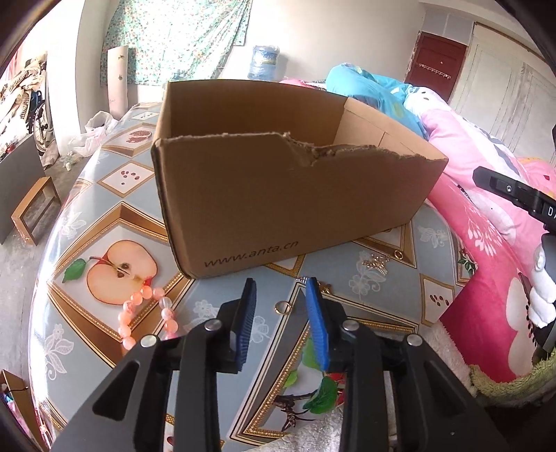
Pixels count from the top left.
Estimate the distance from the camera to pixel x=152, y=278. Reply in plain English. From the lens, pixel x=152, y=278 is about 14.5 centimeters away.
As seen in the photo, which lies farther from the camera: pixel x=319, y=331 or pixel x=323, y=232? Reply in plain English. Depth comparison of pixel x=319, y=331 and pixel x=323, y=232: the farther is pixel x=323, y=232.
does pixel x=226, y=150 sit closer to the lens than pixel x=429, y=97 does
Answer yes or no. yes
Quick one: depth of pixel x=227, y=56? Reply in plain English. The depth at pixel x=227, y=56 is 141.3 centimeters.
What's the depth of pixel x=260, y=179 in this frame? Reply in plain English. In camera coordinates, pixel x=260, y=179 has a depth of 10.6 centimeters.
